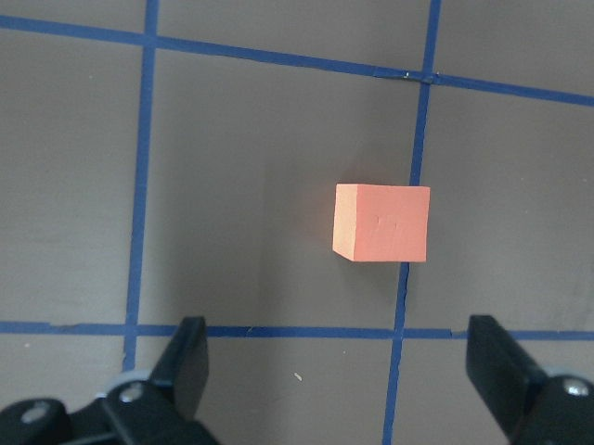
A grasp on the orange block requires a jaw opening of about 0.05 meters.
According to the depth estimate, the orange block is 0.30 meters from the camera.
